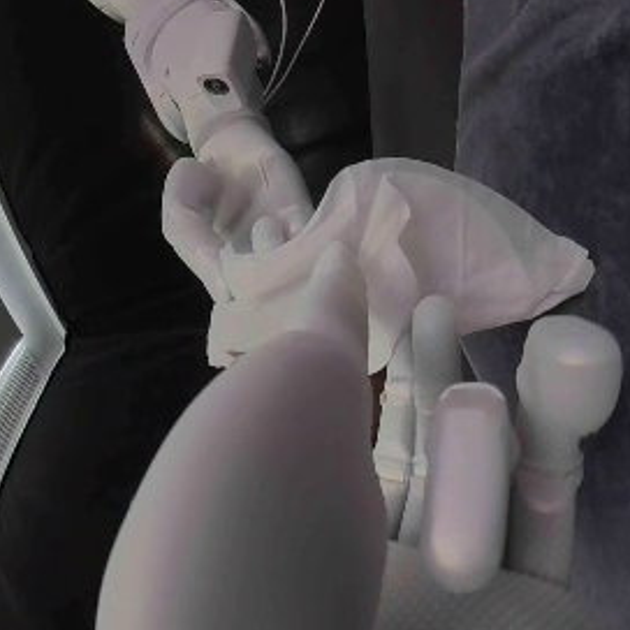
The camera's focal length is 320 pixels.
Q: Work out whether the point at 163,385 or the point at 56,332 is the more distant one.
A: the point at 56,332
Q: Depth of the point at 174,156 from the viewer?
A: 38.9 in
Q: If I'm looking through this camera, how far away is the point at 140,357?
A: 43.3 in
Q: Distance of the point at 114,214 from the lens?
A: 42.8 in
